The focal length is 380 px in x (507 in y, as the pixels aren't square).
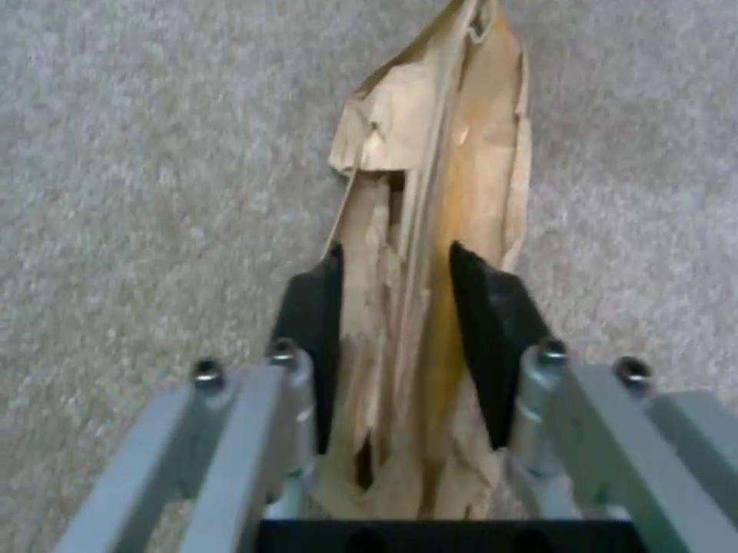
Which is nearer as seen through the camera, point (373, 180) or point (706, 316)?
point (373, 180)

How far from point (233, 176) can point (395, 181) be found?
0.08m

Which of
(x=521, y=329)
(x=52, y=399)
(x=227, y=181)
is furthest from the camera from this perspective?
(x=227, y=181)

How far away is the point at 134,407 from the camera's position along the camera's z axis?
0.13 metres

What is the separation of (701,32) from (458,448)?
0.30 meters

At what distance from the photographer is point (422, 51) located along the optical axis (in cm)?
15.1

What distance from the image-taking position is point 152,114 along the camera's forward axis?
172 millimetres

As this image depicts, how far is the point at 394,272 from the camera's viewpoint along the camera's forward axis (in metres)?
0.13

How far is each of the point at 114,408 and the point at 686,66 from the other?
350 mm

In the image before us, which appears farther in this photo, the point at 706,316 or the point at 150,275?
the point at 706,316

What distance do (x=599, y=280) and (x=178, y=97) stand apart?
0.702ft

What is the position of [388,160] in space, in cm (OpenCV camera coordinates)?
(0.7, -3.1, 13.6)

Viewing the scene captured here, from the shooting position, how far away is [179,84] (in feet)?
0.59

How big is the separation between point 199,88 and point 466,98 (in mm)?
125

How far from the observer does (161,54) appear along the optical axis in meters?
0.18

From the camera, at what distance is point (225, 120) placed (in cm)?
17.6

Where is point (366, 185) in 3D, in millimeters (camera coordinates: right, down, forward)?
(-1, -27, 150)

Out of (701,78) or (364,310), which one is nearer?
(364,310)

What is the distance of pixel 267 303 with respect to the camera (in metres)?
0.15

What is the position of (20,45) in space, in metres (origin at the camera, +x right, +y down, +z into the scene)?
(-0.158, -0.077, 0.170)

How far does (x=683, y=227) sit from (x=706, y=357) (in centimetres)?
5.5

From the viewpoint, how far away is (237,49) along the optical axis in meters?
0.19

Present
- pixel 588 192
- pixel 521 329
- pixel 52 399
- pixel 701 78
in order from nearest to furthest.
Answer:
pixel 521 329 → pixel 52 399 → pixel 588 192 → pixel 701 78
